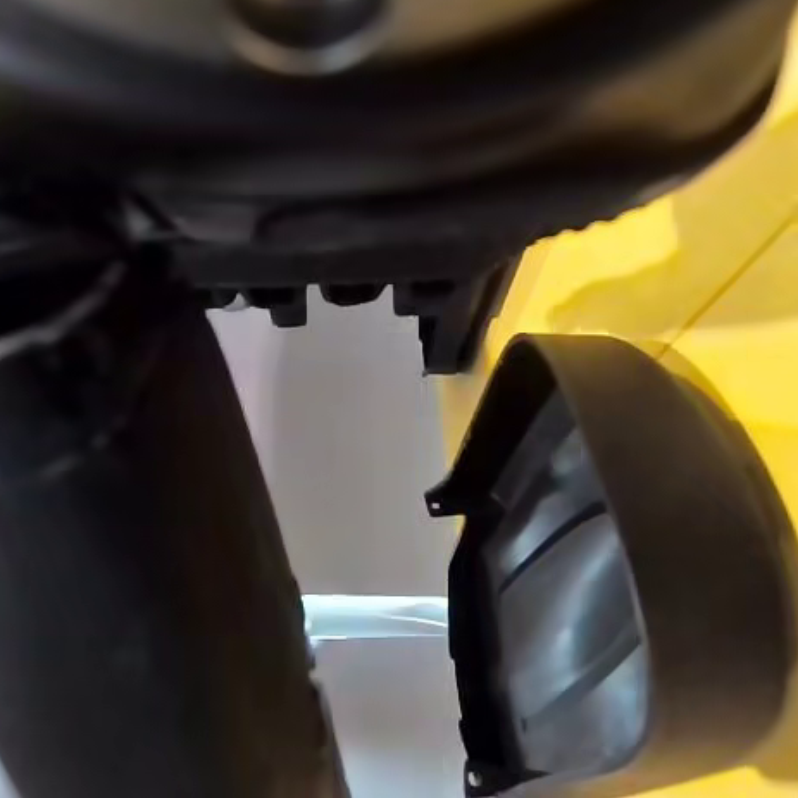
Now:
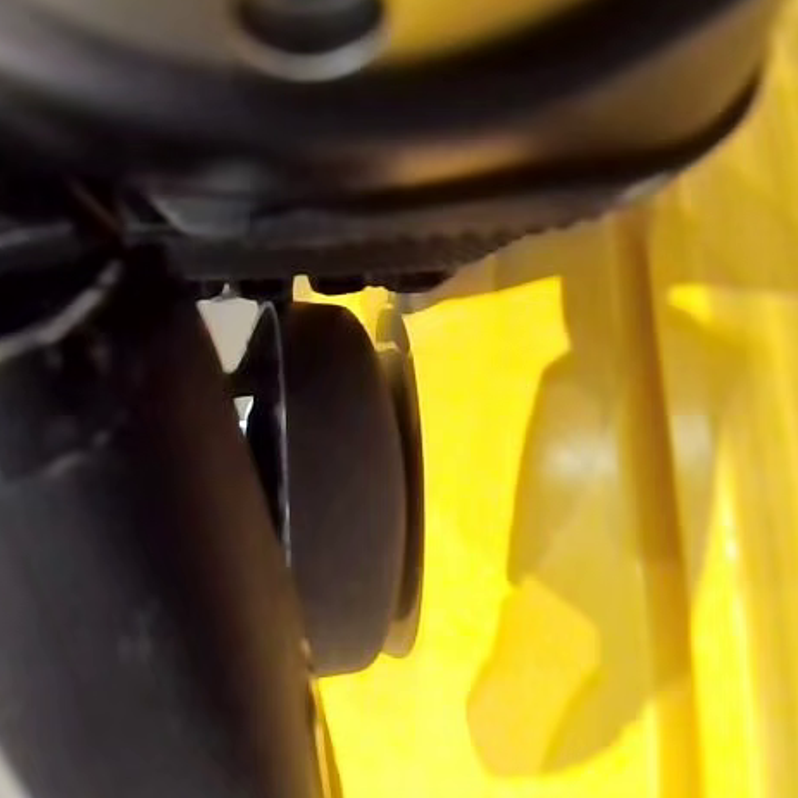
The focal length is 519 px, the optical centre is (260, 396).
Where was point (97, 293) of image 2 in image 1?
on the gripper
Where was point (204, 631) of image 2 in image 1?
on the gripper
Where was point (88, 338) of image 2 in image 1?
on the gripper
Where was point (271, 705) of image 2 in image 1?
on the gripper
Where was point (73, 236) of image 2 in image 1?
on the gripper
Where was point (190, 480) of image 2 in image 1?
on the gripper
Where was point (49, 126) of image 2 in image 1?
on the gripper
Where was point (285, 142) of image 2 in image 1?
on the gripper
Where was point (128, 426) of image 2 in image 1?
on the gripper
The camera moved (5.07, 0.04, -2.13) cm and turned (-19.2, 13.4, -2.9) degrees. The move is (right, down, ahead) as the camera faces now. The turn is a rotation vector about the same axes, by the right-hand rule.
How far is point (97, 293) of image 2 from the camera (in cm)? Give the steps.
Match in image 1: it moves with the camera, so can't triangulate
Depth by eye: about 5.5 cm
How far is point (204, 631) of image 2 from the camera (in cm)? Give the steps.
Match in image 1: it moves with the camera, so can't triangulate
Depth by eye: about 6.1 cm
